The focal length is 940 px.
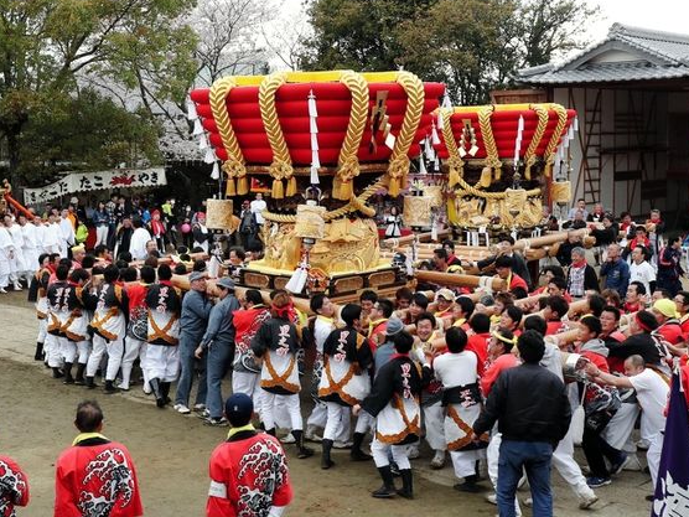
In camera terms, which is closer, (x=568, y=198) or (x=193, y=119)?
(x=193, y=119)

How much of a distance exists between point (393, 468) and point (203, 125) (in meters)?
4.70

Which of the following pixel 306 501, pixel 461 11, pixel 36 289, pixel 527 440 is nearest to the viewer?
pixel 527 440

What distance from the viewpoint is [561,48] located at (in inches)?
1199

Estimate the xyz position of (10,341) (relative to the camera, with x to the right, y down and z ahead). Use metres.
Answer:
(-4.66, 1.16, 13.05)

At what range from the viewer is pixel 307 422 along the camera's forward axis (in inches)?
351

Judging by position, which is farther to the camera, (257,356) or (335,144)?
(335,144)

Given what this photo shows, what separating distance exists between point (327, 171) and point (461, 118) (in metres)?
6.57

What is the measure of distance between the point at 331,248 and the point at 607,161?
1870 centimetres

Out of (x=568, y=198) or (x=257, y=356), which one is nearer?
(x=257, y=356)

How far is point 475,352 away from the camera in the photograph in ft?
24.6

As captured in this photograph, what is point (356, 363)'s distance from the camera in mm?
7922

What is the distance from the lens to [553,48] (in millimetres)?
30215

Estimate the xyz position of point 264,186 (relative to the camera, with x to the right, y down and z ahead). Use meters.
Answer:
(-0.90, -0.81, 10.53)

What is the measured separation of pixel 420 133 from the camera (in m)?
10.7

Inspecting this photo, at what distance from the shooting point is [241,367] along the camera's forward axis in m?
8.85

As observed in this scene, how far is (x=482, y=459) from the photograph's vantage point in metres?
7.71

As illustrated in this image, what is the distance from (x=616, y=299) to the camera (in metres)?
8.93

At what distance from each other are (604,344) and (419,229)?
370 inches

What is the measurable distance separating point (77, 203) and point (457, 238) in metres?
10.4

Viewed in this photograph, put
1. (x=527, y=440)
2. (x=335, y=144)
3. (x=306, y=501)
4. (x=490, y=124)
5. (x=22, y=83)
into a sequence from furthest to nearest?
1. (x=22, y=83)
2. (x=490, y=124)
3. (x=335, y=144)
4. (x=306, y=501)
5. (x=527, y=440)

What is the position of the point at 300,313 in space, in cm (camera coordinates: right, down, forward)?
(-43, 54, 928)

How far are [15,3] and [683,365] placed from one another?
708 inches
